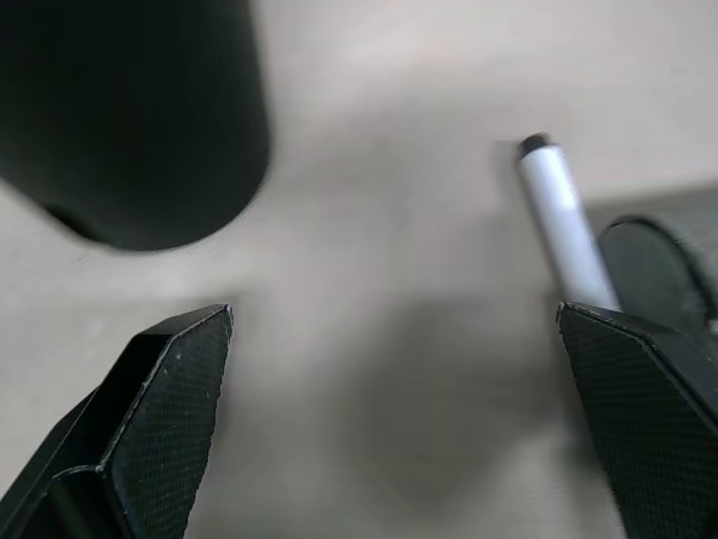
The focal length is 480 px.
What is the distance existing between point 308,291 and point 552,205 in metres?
0.06

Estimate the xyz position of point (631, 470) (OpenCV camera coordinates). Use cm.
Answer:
(4.2, 3.1, 7.3)

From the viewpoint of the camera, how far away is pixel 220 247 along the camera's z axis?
11.6cm

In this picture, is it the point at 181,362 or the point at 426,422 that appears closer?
the point at 181,362

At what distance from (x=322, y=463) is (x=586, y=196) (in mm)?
92

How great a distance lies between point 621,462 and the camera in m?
0.08

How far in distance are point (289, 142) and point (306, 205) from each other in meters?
0.02

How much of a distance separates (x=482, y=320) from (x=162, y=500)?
73 mm

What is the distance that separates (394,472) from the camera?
9.5cm

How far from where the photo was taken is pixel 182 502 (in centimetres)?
7.3

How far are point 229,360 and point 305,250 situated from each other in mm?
32

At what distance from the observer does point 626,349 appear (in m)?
0.07

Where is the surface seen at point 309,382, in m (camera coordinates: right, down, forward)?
(-0.011, 0.024, 0.102)

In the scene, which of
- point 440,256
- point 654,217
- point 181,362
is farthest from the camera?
point 440,256

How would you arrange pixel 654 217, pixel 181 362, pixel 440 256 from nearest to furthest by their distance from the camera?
1. pixel 181 362
2. pixel 654 217
3. pixel 440 256

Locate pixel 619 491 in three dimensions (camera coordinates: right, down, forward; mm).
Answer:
(42, 36, 76)

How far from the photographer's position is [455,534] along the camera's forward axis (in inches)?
3.54

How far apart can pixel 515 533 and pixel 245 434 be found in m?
0.06

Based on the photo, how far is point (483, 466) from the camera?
0.313ft

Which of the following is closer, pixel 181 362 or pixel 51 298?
pixel 181 362

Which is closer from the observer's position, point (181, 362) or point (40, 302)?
point (181, 362)

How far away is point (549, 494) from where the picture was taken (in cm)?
9.3

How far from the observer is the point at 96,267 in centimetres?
11.3
